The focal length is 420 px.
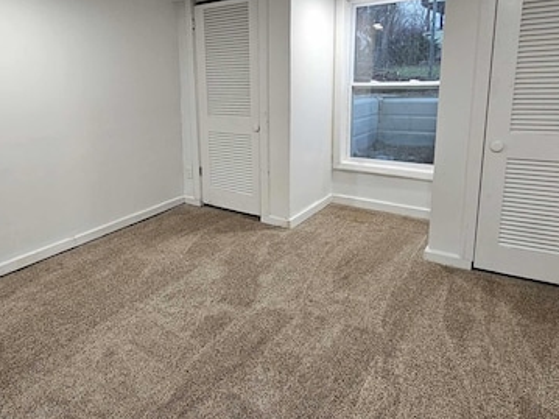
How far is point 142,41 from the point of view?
3.52m

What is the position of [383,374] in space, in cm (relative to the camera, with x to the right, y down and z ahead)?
(45, 72, 207)

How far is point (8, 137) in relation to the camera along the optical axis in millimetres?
2694

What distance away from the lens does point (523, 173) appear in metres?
2.76

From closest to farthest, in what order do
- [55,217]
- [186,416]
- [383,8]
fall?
[186,416] → [55,217] → [383,8]

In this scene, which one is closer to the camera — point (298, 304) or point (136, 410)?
point (136, 410)

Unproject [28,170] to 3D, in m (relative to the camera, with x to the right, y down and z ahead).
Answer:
(-1.82, -0.29, 2.86)

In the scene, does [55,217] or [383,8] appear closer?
[55,217]

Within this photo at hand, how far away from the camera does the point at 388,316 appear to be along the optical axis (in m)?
2.51

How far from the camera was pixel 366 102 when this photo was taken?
13.8 ft

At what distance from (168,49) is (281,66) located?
120 centimetres

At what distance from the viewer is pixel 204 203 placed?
14.2 feet

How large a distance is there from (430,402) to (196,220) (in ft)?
8.32

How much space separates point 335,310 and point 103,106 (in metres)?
2.40

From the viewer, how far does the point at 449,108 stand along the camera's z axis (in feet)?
9.34

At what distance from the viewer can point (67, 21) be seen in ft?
9.46

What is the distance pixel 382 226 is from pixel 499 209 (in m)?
1.10

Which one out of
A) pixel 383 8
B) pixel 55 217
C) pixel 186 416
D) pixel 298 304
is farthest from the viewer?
pixel 383 8

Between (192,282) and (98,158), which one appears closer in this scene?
(192,282)

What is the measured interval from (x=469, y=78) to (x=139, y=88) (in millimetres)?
2609

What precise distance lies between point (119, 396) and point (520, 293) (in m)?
2.34

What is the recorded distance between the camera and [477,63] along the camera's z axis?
2.68 metres

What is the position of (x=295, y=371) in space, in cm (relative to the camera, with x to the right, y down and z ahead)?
(5, 73, 206)
